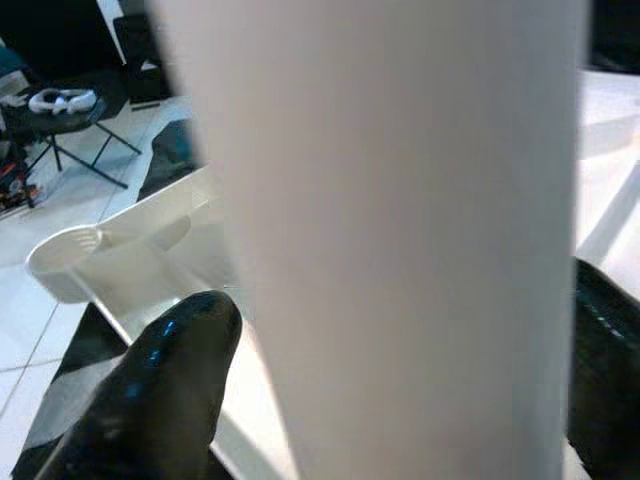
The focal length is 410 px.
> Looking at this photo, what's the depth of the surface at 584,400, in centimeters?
6.7 cm
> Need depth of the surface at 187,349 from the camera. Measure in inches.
2.9 in
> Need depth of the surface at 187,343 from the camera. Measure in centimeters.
7.4 cm
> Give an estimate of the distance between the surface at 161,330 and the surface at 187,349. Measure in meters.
0.007 m
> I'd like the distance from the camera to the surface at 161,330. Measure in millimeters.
75 mm
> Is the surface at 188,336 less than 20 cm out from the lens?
yes
